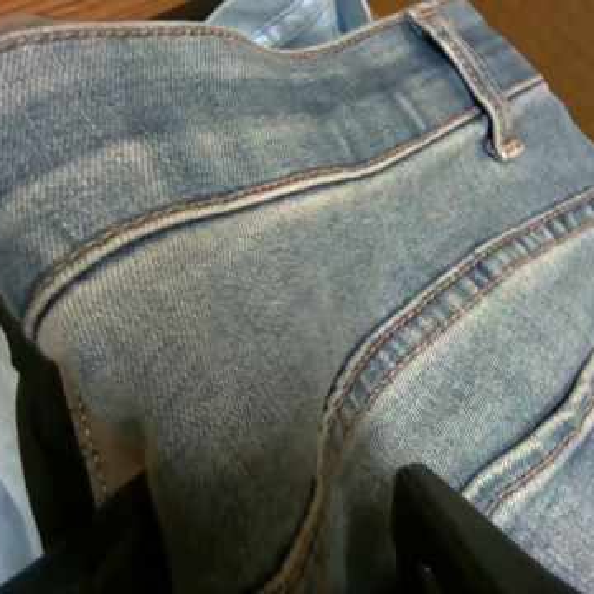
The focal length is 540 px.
Where does the light blue jeans at 344,278 sit laterally compared with the fingertips in m? A rough figure will do. Tell me briefly.
Answer:
Estimate: 0.01m right.
In the wrist image, what vertical offset does the light blue jeans at 344,278 have from the end effector's pointing axis in m? A rough figure will do. Tell me briefly.
Answer:
You need 0.03m up.
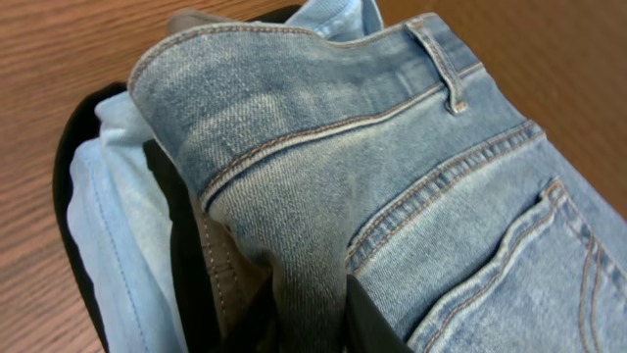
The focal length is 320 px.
Where does the light blue jeans at 480,253 sit laterally compared with the fingertips in m? A rough figure will do. Tell me briefly.
Answer:
Estimate: 0.07m right.
In the wrist image, what vertical offset does the stitched pocket at 539,303 have from the end effector's pointing axis in m? A rough figure will do. Tell me briefly.
Answer:
You need 0.03m down.
